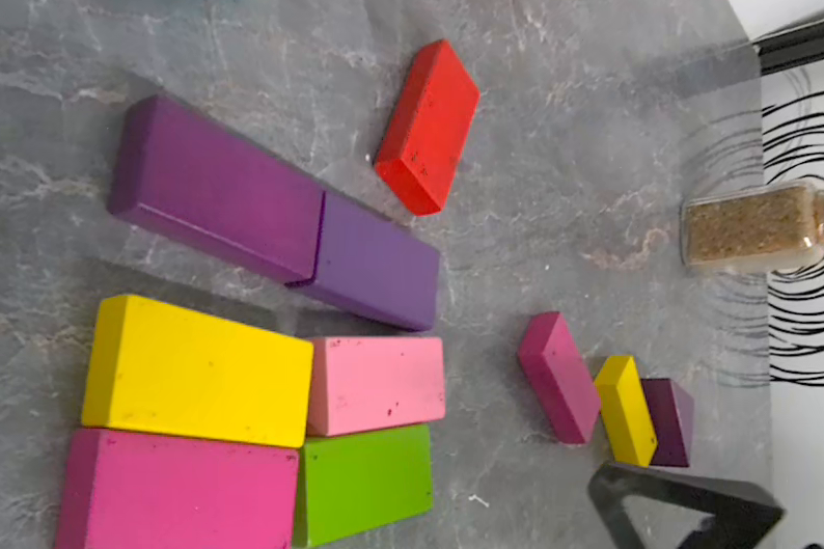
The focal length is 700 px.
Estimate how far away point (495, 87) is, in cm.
33.1
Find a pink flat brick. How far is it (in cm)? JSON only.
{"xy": [376, 385], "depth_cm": 23.1}
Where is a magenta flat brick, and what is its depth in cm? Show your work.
Pixel: (173, 494)
Endpoints: (62, 494), (294, 520)
Apparent span = sqrt((294 - 62)**2 + (520 - 494)**2) = 233 px
Real span ~ 6.2 cm
Distance from the camera = focal length * real span / apparent span = 700 * 6.2 / 233 = 18.6 cm
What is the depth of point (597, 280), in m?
0.41
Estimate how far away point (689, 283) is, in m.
0.54
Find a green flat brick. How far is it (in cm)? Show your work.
Pixel: (363, 482)
Endpoints: (355, 435), (368, 530)
Apparent span = sqrt((368 - 355)**2 + (530 - 435)**2) = 96 px
Real span ~ 2.9 cm
Distance from the camera = focal length * real span / apparent span = 700 * 2.9 / 96 = 21.1 cm
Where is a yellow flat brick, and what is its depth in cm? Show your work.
Pixel: (197, 369)
Endpoints: (90, 358), (309, 385)
Apparent span = sqrt((309 - 90)**2 + (385 - 358)**2) = 221 px
Real span ~ 6.1 cm
Distance from the camera = focal length * real span / apparent span = 700 * 6.1 / 221 = 19.3 cm
